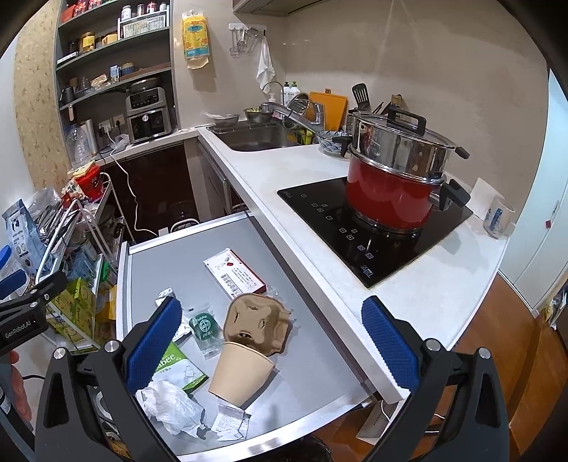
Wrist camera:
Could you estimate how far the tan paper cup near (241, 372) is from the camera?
The distance between the lens and the tan paper cup near (241, 372) is 25.8 cm.
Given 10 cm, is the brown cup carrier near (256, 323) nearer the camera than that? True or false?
false
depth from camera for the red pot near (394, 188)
From the viewpoint of this photo, the red pot near (394, 188) is 31.7 cm away.
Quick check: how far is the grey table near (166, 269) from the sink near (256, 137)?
Measured in 3D, the distance from the grey table near (166, 269) to the sink near (256, 137) is 102.0 cm.
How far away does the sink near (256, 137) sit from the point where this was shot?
In this image, the depth of the sink near (256, 137) is roughly 121.3 cm.
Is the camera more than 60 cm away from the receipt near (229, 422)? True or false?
false
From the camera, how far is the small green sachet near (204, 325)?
The range from the camera to the small green sachet near (204, 325) is 33.8 cm.
